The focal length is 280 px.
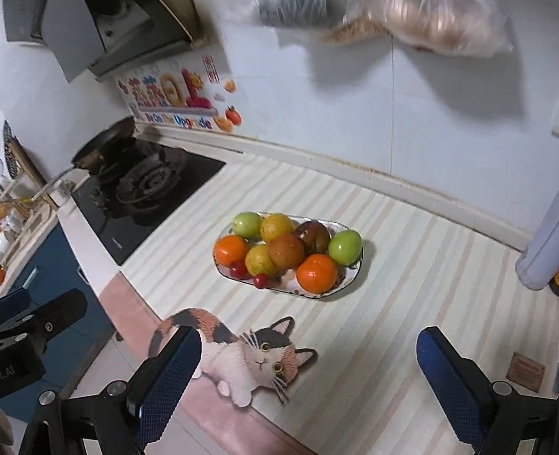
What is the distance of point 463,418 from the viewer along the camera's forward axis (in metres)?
0.060

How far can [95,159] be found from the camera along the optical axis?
2.813 ft

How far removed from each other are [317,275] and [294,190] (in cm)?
27.5

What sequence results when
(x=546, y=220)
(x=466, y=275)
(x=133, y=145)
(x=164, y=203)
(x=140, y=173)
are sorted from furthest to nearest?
1. (x=133, y=145)
2. (x=140, y=173)
3. (x=164, y=203)
4. (x=466, y=275)
5. (x=546, y=220)

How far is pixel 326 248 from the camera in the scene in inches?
18.29

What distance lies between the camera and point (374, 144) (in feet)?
1.692

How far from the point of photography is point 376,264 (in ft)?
1.529

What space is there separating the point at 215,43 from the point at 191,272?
533 mm

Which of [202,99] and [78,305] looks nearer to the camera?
[78,305]

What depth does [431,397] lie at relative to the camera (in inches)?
11.70

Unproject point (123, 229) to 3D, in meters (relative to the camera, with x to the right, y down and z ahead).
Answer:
(-0.441, -0.002, 0.705)

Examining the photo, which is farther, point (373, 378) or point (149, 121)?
point (149, 121)

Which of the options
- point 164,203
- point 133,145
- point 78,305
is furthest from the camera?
point 133,145

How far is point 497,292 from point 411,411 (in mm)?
255

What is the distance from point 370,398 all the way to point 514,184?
1.377 feet

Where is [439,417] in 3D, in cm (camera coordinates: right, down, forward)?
(21.5, 25.9, 27.4)

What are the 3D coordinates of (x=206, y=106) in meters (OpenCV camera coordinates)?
(-0.224, -0.365, 0.772)

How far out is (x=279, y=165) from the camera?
28.22 inches

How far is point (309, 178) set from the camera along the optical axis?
2.159 ft

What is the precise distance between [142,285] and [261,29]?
1.930 ft

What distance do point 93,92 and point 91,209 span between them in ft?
2.020

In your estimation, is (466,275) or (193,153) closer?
(466,275)

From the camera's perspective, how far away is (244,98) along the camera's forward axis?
2.151ft
